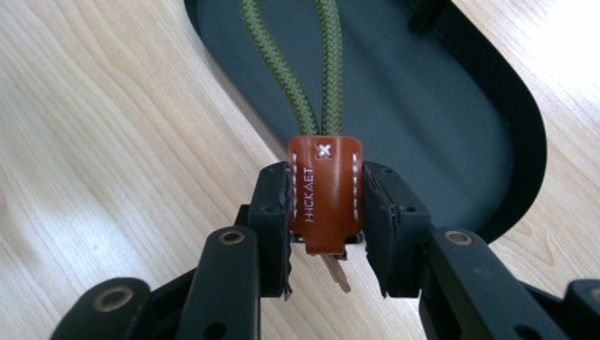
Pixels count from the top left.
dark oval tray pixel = column 440, row 106
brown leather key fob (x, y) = column 326, row 191
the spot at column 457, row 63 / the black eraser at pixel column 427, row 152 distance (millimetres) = Not visible.
